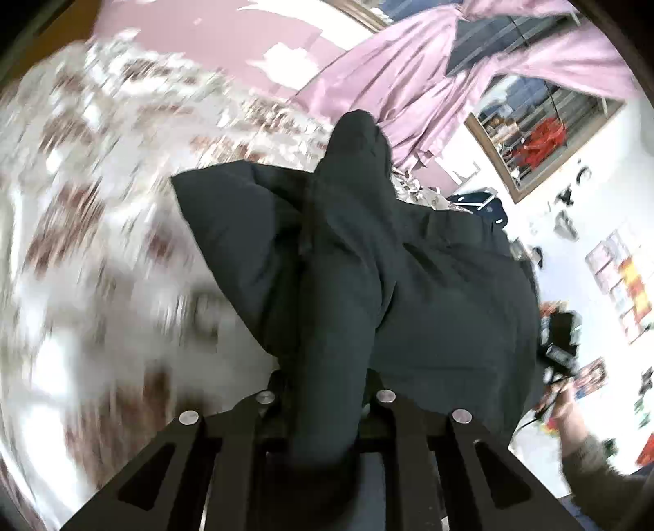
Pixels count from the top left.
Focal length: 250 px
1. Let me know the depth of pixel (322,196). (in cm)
around 12.4 cm
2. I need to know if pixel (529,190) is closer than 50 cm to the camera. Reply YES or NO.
NO
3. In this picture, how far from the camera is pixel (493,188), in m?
around 1.230 m
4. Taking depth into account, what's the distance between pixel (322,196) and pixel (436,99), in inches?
around 44.0 in
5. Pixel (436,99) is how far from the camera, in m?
around 0.788 m
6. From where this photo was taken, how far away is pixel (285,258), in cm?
around 12.8 cm
